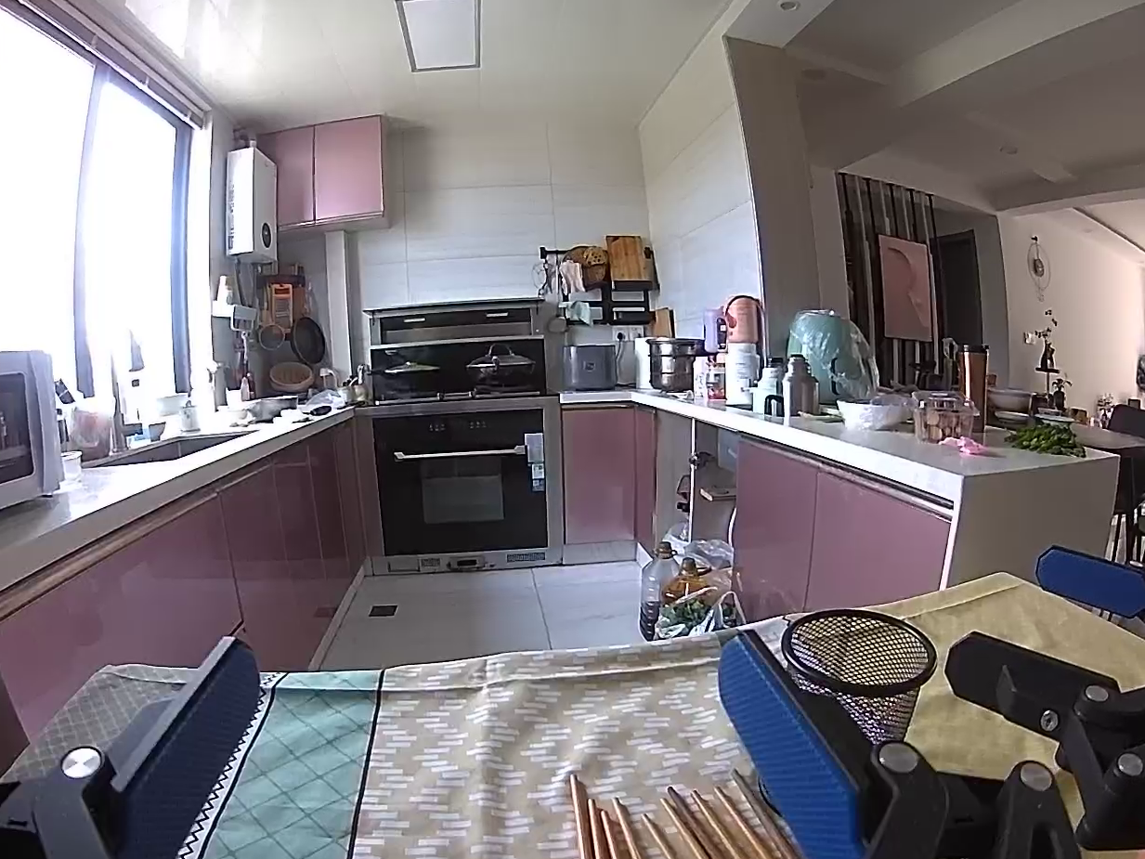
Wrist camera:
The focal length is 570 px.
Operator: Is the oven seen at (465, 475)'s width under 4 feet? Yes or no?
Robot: Yes
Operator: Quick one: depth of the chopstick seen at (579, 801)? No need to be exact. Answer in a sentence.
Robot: The chopstick seen at (579, 801) appears at a camera distance of 1 foot.
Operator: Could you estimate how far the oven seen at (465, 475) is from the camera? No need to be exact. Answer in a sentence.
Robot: Looking through the camera, the oven seen at (465, 475) is about 8 feet away.
